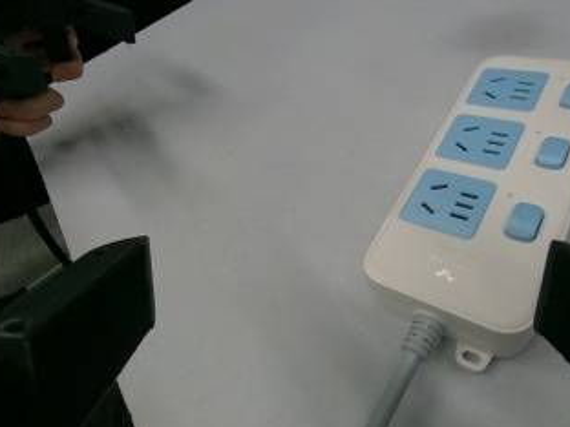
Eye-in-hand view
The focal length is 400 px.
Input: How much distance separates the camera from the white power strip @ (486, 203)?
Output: 173 millimeters.
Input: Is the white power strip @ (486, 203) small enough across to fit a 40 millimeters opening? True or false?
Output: False.
